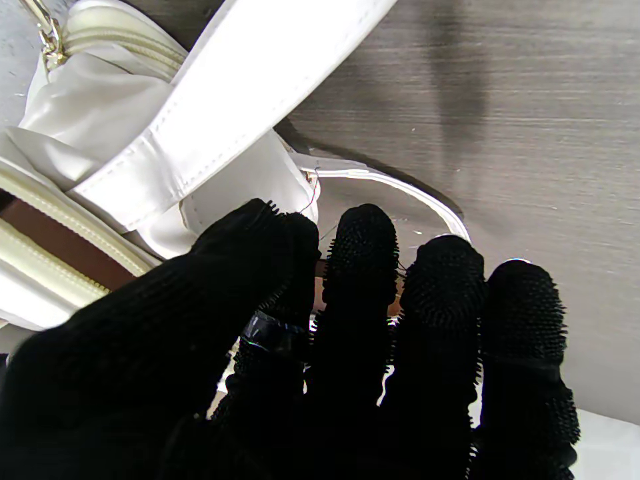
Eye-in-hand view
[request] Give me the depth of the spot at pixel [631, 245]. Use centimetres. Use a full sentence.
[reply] The spot at pixel [631, 245] sits 15.7 centimeters from the camera.
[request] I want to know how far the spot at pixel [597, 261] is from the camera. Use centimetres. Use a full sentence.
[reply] In camera coordinates, the spot at pixel [597, 261] has a depth of 17.5 centimeters.
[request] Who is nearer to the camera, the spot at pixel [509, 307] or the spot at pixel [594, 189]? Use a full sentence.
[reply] Of the spot at pixel [509, 307] and the spot at pixel [594, 189], nearest the camera position is the spot at pixel [509, 307].
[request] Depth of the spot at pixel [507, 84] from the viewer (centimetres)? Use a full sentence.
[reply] Measured from the camera, the spot at pixel [507, 84] is 11.3 centimeters away.
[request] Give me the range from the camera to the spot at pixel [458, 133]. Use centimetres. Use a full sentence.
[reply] Seen from the camera, the spot at pixel [458, 133] lies at a depth of 13.6 centimeters.
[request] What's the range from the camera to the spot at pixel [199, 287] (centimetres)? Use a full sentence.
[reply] As far as I can tell, the spot at pixel [199, 287] is 7.0 centimeters from the camera.
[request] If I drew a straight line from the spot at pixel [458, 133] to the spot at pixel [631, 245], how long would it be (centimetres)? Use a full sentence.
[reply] Taking depth into account, the spot at pixel [458, 133] and the spot at pixel [631, 245] are 9.7 centimeters apart.
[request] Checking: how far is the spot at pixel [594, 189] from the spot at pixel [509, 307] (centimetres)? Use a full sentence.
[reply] distance from the spot at pixel [594, 189] to the spot at pixel [509, 307] is roughly 8.0 centimeters
